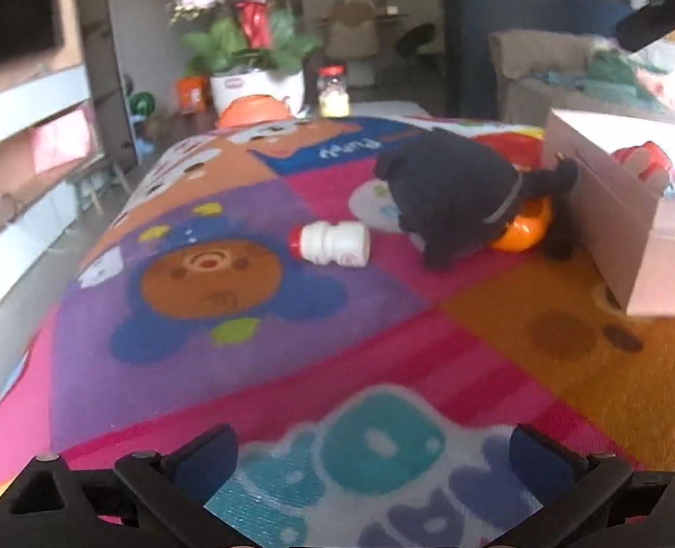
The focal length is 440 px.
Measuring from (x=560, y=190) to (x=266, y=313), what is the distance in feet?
0.625

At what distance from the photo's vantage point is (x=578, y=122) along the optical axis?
316mm

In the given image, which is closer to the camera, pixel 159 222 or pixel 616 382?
pixel 616 382

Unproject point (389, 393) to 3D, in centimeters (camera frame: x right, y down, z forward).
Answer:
(2.1, 4.9, 17.8)

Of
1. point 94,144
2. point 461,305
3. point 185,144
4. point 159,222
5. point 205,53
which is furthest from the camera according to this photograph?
point 94,144

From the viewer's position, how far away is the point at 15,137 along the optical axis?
169.4 cm

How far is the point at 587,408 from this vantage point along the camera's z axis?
0.512 feet

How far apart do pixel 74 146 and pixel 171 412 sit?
7.736ft

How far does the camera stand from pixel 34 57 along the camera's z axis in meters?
1.623

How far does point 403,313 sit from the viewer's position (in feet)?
0.733

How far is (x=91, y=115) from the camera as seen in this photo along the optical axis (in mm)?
2014

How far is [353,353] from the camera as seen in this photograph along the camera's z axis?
0.201 meters

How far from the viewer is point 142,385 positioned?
7.09 inches

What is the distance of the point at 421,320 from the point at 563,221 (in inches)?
5.66

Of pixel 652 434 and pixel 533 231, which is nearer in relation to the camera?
pixel 652 434

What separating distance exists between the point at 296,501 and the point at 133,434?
72 mm

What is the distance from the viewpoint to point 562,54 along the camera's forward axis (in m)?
1.595

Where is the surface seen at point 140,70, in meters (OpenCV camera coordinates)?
(-1.451, -1.511, 2.784)

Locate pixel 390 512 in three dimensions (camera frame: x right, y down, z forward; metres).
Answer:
(0.017, 0.079, 0.132)

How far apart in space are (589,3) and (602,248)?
2.223 m

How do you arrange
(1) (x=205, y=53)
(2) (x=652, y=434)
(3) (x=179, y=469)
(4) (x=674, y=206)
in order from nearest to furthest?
1. (3) (x=179, y=469)
2. (2) (x=652, y=434)
3. (4) (x=674, y=206)
4. (1) (x=205, y=53)

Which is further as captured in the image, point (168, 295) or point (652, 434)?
point (168, 295)

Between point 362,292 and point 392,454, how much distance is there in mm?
106
